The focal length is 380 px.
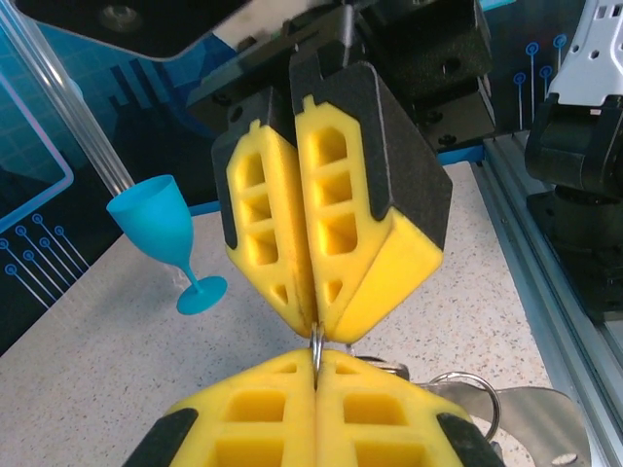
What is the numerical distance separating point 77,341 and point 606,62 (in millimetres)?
665

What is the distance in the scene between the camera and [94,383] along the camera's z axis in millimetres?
443

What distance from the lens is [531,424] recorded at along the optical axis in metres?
0.25

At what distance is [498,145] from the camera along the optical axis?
1.989 feet

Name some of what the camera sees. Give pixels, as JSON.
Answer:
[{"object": "thin keyring", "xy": [316, 344]}]

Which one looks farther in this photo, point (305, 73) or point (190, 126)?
point (190, 126)

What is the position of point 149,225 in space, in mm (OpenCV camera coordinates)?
(-181, -9, 423)

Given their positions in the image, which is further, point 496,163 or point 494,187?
point 496,163

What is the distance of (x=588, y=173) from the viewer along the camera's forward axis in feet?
0.97

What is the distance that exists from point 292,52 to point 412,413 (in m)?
0.10

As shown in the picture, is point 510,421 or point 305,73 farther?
point 510,421

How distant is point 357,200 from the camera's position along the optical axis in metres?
0.09

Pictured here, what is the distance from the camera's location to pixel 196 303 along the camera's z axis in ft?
1.67

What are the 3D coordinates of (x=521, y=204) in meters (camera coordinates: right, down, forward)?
(0.260, -0.035, 0.467)

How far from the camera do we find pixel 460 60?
0.11 m

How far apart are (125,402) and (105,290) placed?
10.95 inches

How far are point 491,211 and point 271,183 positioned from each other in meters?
0.44

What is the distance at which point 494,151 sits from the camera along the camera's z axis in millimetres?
594
